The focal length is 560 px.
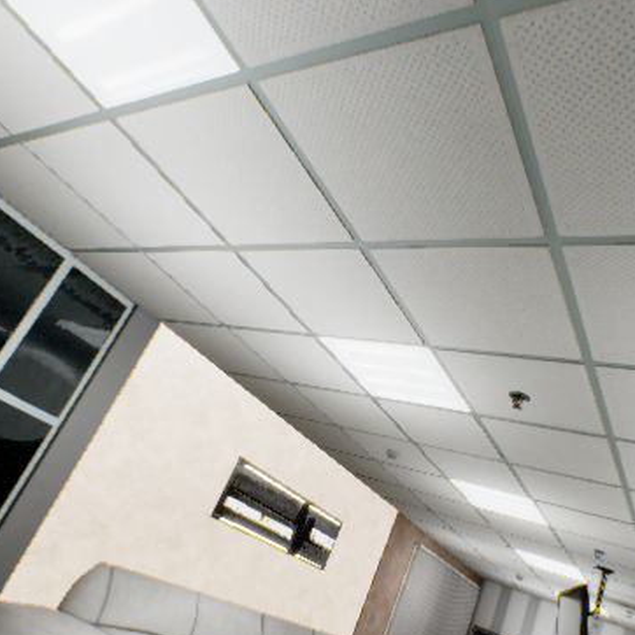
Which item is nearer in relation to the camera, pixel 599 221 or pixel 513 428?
pixel 599 221

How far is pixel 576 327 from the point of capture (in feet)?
9.23

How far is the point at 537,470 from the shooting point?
189 inches

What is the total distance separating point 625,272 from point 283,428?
5276 mm

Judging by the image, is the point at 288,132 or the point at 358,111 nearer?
the point at 358,111

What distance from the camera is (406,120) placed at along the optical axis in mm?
2186

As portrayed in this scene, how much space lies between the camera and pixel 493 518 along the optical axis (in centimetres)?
700

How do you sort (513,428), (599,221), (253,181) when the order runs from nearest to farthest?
1. (599,221)
2. (253,181)
3. (513,428)

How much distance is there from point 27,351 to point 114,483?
1459mm

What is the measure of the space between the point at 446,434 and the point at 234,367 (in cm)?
230

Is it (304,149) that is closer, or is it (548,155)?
(548,155)

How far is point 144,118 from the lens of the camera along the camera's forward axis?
290cm

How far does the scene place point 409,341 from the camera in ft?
12.2

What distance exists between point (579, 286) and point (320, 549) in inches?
248

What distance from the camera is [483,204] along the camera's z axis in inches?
93.3

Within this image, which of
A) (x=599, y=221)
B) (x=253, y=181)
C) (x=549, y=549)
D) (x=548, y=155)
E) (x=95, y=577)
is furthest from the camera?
(x=549, y=549)

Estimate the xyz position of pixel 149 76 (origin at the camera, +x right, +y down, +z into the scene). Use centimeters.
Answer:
(-71, -103, 262)

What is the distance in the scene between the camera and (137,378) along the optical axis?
5455 millimetres

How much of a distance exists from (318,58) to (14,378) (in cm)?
381

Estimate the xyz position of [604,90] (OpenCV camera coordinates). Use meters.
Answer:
(0.88, -0.68, 1.75)

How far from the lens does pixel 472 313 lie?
309cm

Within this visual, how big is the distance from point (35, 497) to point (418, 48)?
4.55 metres

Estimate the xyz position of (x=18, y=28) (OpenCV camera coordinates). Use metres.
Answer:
(-1.31, -1.26, 2.75)
